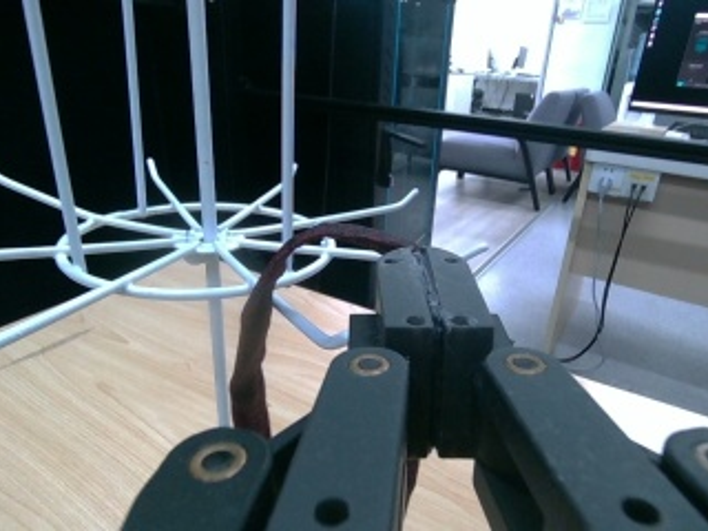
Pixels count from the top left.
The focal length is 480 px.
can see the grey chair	yes
